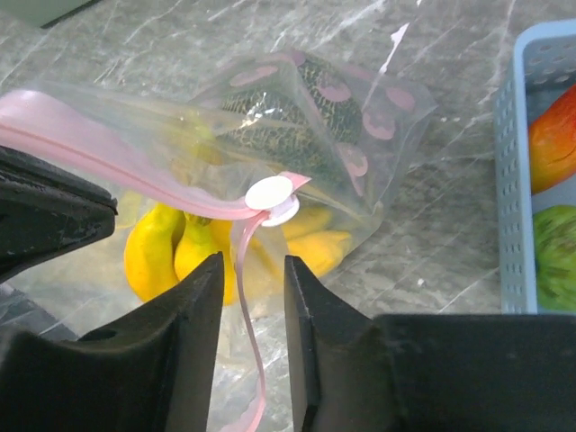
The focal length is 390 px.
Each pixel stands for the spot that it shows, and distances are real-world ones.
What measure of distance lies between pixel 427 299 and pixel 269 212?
25.9 centimetres

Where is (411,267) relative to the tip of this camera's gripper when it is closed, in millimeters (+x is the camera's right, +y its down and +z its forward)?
(120, 27, 196)

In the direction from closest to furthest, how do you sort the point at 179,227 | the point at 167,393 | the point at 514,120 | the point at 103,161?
the point at 167,393, the point at 103,161, the point at 179,227, the point at 514,120

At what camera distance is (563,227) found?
0.867 feet

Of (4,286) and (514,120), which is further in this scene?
(4,286)

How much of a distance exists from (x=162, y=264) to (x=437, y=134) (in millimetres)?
264

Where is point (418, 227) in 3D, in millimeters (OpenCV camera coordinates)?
(114, 10, 347)

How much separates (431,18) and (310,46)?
114 millimetres

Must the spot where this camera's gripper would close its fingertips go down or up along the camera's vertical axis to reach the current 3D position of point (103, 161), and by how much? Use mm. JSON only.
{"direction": "up", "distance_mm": 31}

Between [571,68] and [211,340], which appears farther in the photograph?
[571,68]

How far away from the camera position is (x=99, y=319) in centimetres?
40.4

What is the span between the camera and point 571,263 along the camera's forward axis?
256 millimetres

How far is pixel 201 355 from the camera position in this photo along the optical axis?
0.314ft

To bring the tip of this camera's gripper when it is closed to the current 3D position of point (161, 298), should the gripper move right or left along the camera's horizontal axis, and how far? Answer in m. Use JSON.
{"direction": "left", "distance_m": 0.019}

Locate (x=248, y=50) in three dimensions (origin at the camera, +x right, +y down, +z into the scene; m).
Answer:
(-0.041, -0.170, 0.399)

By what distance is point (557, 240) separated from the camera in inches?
10.34

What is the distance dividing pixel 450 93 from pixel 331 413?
1.167ft

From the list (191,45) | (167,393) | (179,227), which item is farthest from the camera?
(191,45)

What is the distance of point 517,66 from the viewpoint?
0.868ft

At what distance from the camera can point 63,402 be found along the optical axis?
0.128 ft

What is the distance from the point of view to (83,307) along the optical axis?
409 mm

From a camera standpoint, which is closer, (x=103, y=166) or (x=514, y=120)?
(x=103, y=166)

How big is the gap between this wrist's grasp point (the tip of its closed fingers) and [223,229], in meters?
0.068

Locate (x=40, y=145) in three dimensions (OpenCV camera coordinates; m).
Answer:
(-0.056, -0.016, 0.086)

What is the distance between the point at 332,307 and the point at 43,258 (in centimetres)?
9.0

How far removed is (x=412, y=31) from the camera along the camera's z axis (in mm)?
366

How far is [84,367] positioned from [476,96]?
0.380 m
